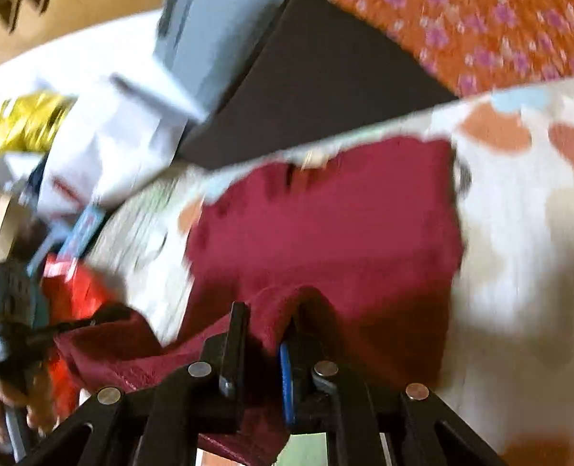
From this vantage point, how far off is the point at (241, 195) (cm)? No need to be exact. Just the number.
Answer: 47
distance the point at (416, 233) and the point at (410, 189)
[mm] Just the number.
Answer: 52
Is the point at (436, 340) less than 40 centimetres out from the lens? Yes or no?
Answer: Yes.
